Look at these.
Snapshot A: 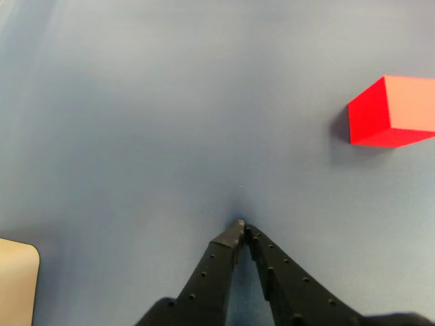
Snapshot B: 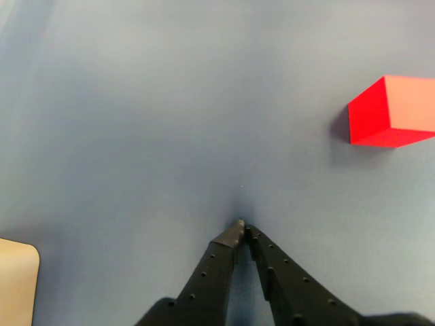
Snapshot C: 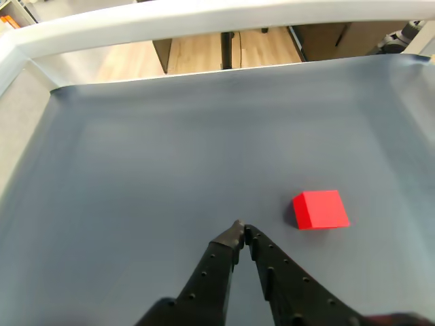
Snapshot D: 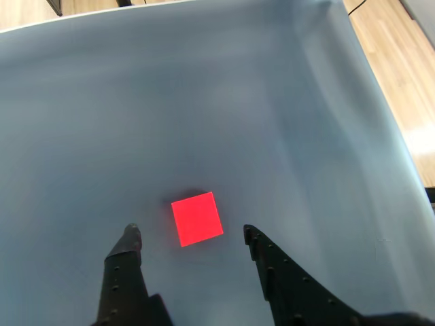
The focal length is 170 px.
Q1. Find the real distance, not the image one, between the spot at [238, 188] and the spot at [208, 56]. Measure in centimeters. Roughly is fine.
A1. around 17 cm

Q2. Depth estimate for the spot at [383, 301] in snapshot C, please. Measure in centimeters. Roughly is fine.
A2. around 16 cm

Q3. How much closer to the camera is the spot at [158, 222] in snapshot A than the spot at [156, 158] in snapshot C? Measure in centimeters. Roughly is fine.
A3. 11 cm

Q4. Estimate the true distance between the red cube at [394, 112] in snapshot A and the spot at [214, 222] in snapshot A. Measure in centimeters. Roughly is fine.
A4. around 14 cm

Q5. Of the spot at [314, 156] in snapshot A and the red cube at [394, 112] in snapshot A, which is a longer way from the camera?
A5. the spot at [314, 156] in snapshot A

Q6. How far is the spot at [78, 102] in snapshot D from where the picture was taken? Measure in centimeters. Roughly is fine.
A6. around 19 cm

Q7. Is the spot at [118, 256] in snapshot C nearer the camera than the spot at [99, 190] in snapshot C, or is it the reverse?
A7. the spot at [118, 256] in snapshot C

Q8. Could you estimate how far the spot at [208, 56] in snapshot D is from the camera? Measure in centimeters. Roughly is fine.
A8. around 21 cm

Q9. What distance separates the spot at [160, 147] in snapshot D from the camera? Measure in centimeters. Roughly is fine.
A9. around 18 cm

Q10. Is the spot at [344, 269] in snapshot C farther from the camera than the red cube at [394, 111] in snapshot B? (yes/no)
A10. yes

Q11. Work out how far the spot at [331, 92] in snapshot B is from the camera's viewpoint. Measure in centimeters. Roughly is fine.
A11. around 14 cm

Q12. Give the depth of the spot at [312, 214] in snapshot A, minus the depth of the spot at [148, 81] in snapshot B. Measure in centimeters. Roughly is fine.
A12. -3 cm

